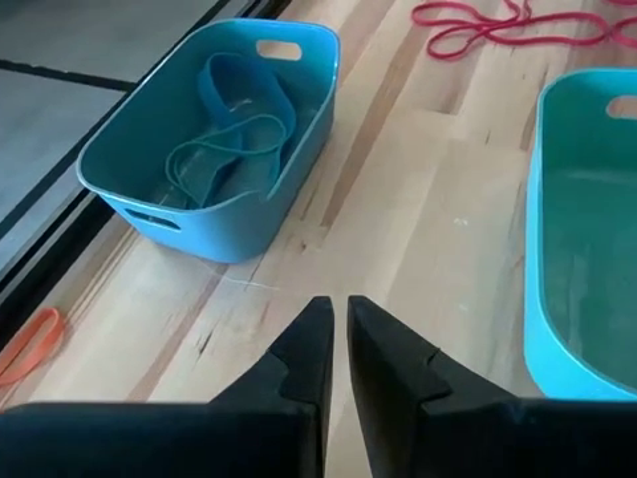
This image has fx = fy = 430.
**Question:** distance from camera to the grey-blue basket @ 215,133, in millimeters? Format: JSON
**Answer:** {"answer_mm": 285}

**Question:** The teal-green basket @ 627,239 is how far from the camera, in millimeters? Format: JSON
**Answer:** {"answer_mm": 212}

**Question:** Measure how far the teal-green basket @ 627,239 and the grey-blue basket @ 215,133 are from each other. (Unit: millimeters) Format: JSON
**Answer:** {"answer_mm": 241}

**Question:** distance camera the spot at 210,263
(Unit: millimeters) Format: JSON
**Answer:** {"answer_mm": 240}

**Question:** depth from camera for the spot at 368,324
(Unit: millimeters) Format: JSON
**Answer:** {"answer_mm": 87}

